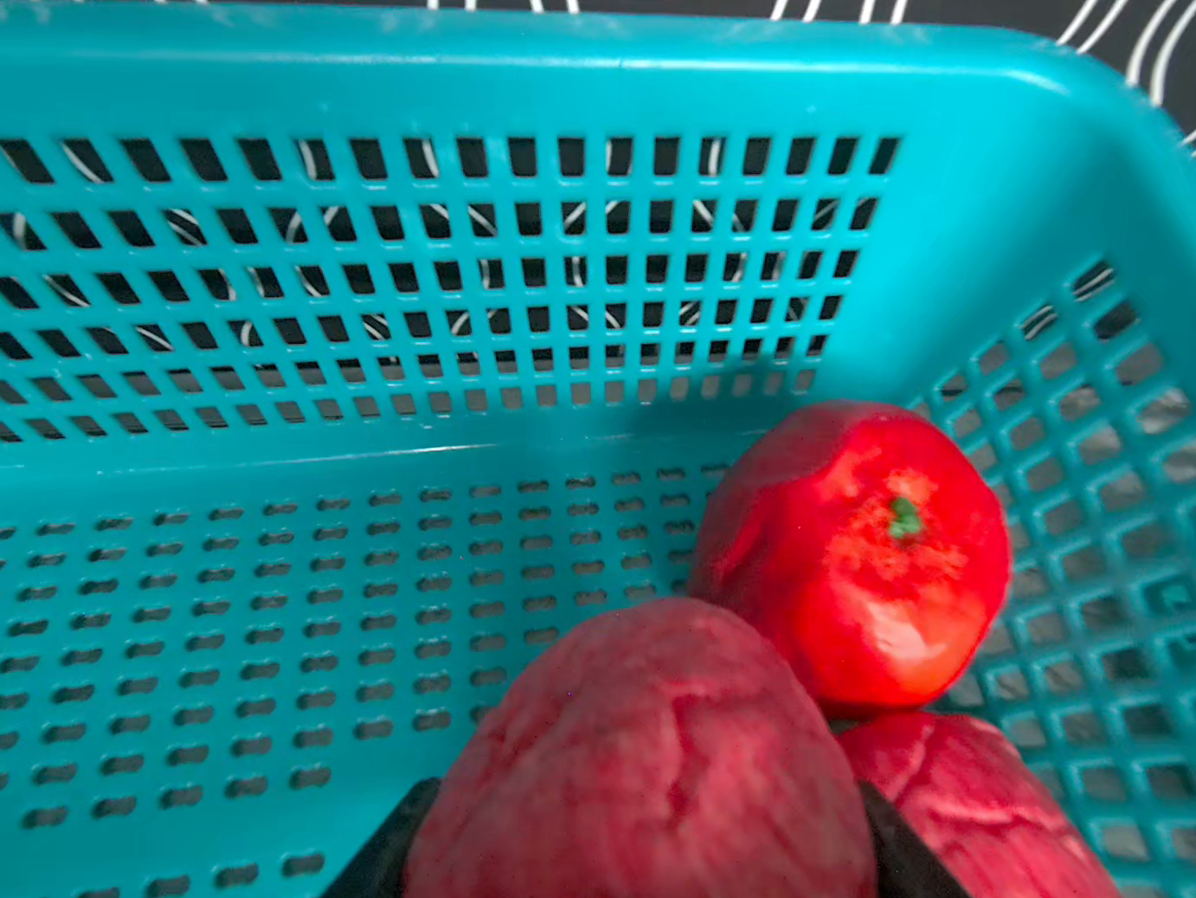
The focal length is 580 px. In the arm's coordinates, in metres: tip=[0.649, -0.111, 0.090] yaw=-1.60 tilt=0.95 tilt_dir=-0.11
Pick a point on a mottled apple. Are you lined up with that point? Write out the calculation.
Mottled apple: pixel (636, 720)
Going straight down, the gripper lands at: (653, 819)
Error right in the picture ≈ -0.006 m
Error up in the picture ≈ 0.010 m
Picture right, in the arm's axes = (cos(yaw), sin(yaw)) = (cos(-1.60), sin(-1.60)) = (-0.029, -1.000)
Picture up, in the arm's axes = (-sin(yaw), cos(yaw)) = (1.000, -0.029)
Move = error right · picture right + error up · picture up = -0.006 · (-0.029, -1.000) + 0.010 · (1.000, -0.029) = (0.010, 0.006) m
Goal = tip + move = (0.649, -0.111) + (0.010, 0.006) = (0.659, -0.105) m
Length of the move = √(0.010² + 0.006²) = 0.012 m
Lined up (within 0.02 m)? 0.012 < 0.02, so yes
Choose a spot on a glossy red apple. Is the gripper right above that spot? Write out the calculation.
Glossy red apple: pixel (857, 556)
Going straight down, the gripper lands at: (653, 819)
Error right in the picture ≈ 0.041 m
Error up in the picture ≈ 0.043 m
Picture right, in the arm's axes = (cos(yaw), sin(yaw)) = (cos(-1.60), sin(-1.60)) = (-0.029, -1.000)
Picture up, in the arm's axes = (-sin(yaw), cos(yaw)) = (1.000, -0.029)
Move = error right · picture right + error up · picture up = 0.041 · (-0.029, -1.000) + 0.043 · (1.000, -0.029) = (0.042, -0.042) m
Goal = tip + move = (0.649, -0.111) + (0.042, -0.042) = (0.691, -0.153) m
Length of the move = √(0.042² + (-0.042)²) = 0.059 m
Lined up (within 0.02 m)? 0.059 ≥ 0.02, so no
